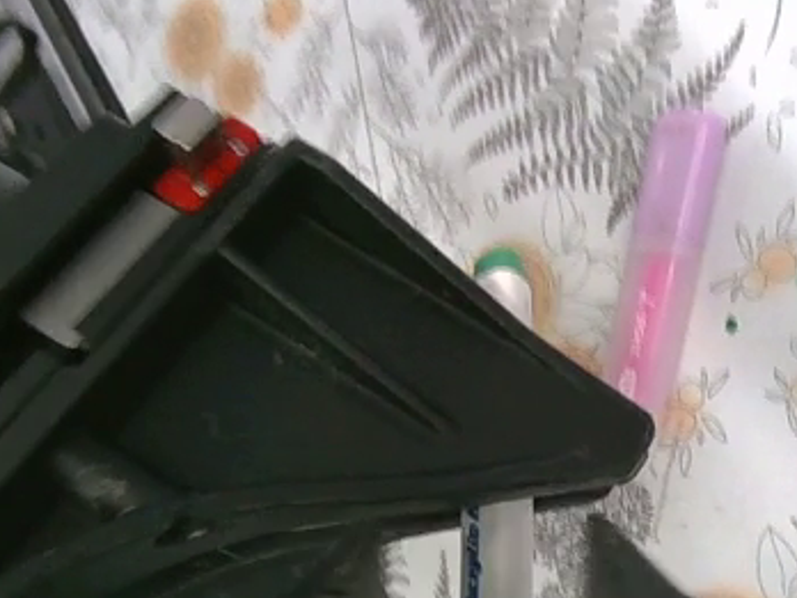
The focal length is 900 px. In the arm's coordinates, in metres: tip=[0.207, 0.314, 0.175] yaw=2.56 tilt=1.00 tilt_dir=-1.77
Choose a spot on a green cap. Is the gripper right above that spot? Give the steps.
Green cap: at (500, 257)
Going straight down, the gripper lands at: (745, 490)
Error right in the image ≈ -0.091 m
Error up in the image ≈ 0.085 m
Image right, in the arm's axes = (cos(yaw), sin(yaw)) = (cos(2.56), sin(2.56)) = (-0.836, 0.549)
Image up, in the arm's axes = (-sin(yaw), cos(yaw)) = (-0.549, -0.836)
Move = error right × image right + error up × image up = -0.091 × (-0.836, 0.549) + 0.085 × (-0.549, -0.836) = (0.029, -0.121) m
Goal = tip + move = (0.207, 0.314) + (0.029, -0.121) = (0.236, 0.193) m
Distance to move = √(0.029² + (-0.121)²) = 0.124 m
Lined up (within 0.02 m)? 0.124 ≥ 0.02, so no
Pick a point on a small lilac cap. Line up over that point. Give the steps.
Small lilac cap: at (683, 159)
Going straight down, the gripper lands at: (745, 490)
Error right in the image ≈ -0.013 m
Error up in the image ≈ 0.105 m
Image right, in the arm's axes = (cos(yaw), sin(yaw)) = (cos(2.56), sin(2.56)) = (-0.836, 0.549)
Image up, in the arm's axes = (-sin(yaw), cos(yaw)) = (-0.549, -0.836)
Move = error right × image right + error up × image up = -0.013 × (-0.836, 0.549) + 0.105 × (-0.549, -0.836) = (-0.047, -0.095) m
Goal = tip + move = (0.207, 0.314) + (-0.047, -0.095) = (0.160, 0.219) m
Distance to move = √((-0.047)² + (-0.095)²) = 0.106 m
Lined up before moving (within 0.02 m)? 0.106 ≥ 0.02, so no
